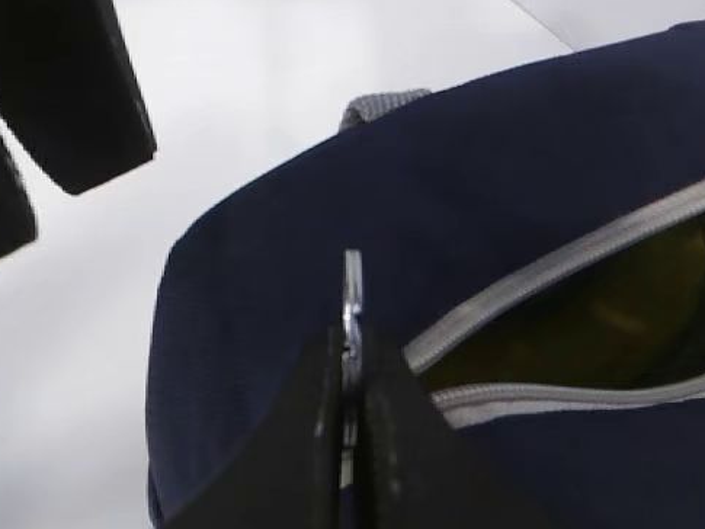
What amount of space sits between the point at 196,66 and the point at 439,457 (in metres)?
0.496

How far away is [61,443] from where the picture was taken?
338 mm

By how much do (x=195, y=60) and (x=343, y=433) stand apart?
19.23 inches

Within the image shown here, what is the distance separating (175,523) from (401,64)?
506 millimetres

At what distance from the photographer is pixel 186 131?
486 millimetres

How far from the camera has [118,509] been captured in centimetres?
32.2

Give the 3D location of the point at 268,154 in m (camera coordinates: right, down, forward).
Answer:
(-0.057, -0.074, 0.477)

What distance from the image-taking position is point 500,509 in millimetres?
71

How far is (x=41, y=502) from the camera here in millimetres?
321

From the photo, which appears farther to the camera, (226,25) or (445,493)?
(226,25)

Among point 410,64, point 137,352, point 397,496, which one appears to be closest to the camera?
point 397,496

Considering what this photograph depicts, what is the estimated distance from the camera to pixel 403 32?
0.563 metres

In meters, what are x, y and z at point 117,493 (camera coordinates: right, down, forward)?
(-0.105, 0.101, 0.326)

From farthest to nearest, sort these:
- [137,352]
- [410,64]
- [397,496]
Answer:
[410,64] > [137,352] > [397,496]

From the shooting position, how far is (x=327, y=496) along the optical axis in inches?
2.91

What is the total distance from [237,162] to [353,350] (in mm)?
381

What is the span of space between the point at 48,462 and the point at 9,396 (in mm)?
40

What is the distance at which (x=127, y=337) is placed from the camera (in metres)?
0.368

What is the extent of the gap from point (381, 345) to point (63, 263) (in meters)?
0.328

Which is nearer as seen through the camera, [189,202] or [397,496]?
[397,496]

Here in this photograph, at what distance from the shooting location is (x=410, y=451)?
0.268 feet

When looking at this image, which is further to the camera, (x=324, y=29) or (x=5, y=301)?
(x=324, y=29)

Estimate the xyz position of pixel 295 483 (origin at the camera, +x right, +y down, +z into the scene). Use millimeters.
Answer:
(-6, 23, 76)
